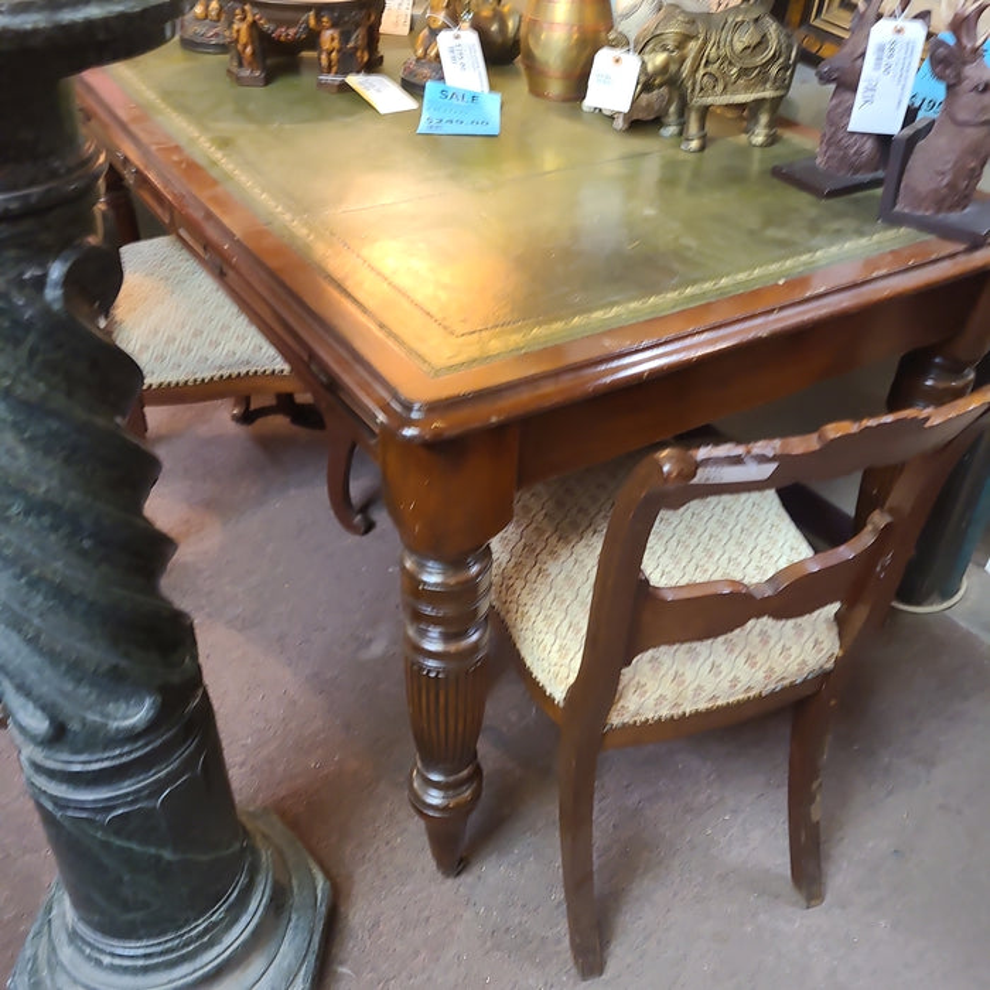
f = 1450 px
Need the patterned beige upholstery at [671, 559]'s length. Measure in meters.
0.45 metres end to end.
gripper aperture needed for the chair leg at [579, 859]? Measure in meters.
0.04 metres wide.
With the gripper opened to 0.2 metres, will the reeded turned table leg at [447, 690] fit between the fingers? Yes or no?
yes
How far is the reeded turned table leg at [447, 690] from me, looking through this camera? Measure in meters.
1.77 metres, roughly.
